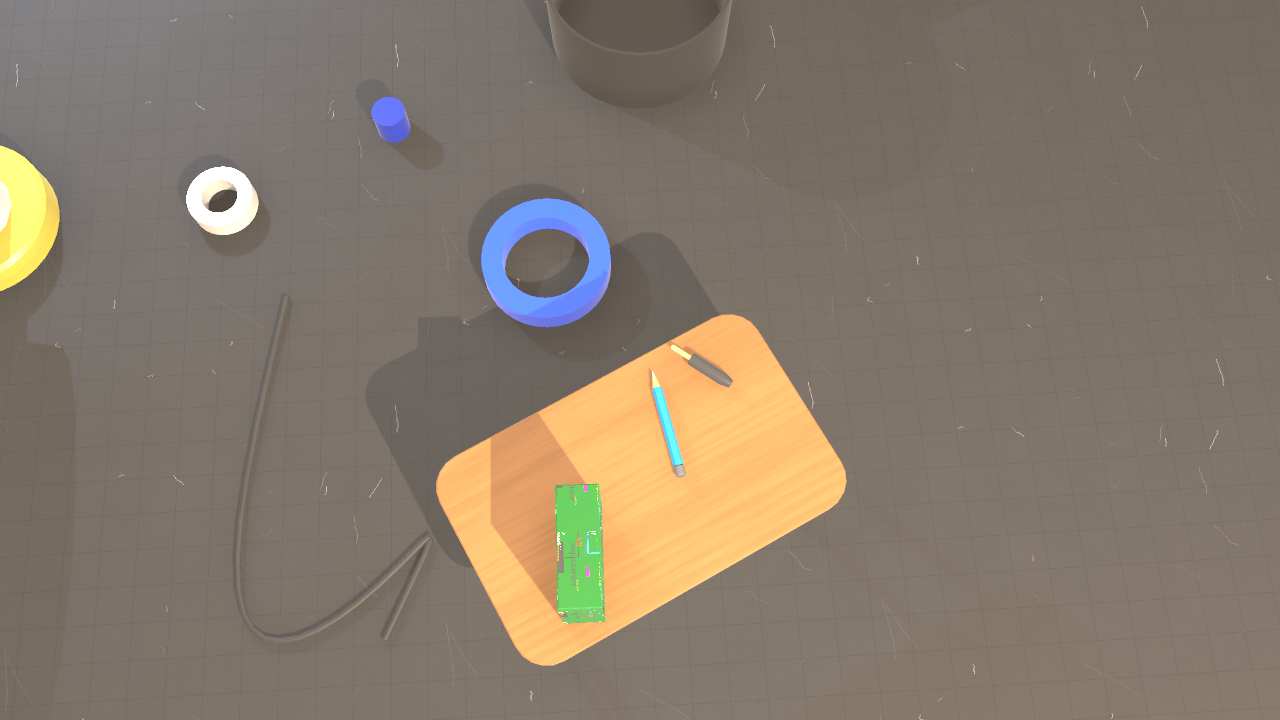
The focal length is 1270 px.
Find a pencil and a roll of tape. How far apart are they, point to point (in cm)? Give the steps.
Pencil: at (668, 428), depth ≈ 96.0 cm
Roll of tape: at (534, 221), depth ≈ 112.6 cm
Offset across the image ≈ 20.9 cm
Depth offset = 112.6 − 96.0 = 16.6 cm
Straight-line distance = √(offset across the image² + depth offset²) = √(20.9² + 16.6²) = 26.7 cm
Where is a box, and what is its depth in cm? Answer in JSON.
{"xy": [579, 553], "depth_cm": 85.6}
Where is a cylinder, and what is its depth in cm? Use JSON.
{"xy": [391, 119], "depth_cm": 114.5}
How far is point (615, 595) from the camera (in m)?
0.928
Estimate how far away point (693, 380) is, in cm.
97.9
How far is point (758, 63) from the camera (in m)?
1.199
